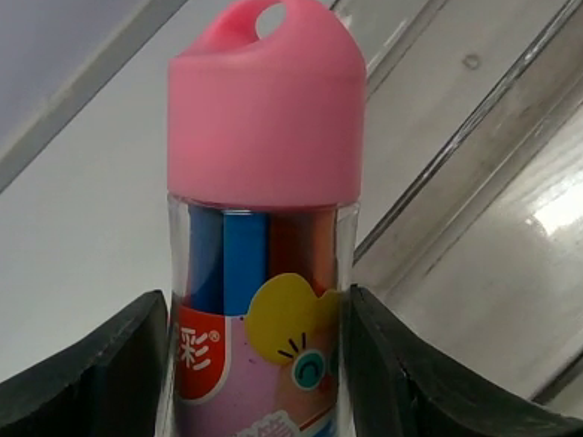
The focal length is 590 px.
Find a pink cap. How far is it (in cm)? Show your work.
Location: (266, 112)
Endpoints: (169, 99), (364, 99)
Apparent span = 364 − 169 = 195 px
Actual span ≈ 4.1 cm
Distance = focal length × actual span / apparent span = 590 × 4.1 / 195 = 12.4 cm
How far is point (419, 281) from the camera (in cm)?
26.6
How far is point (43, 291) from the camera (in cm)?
40.0
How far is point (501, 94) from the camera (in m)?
0.253
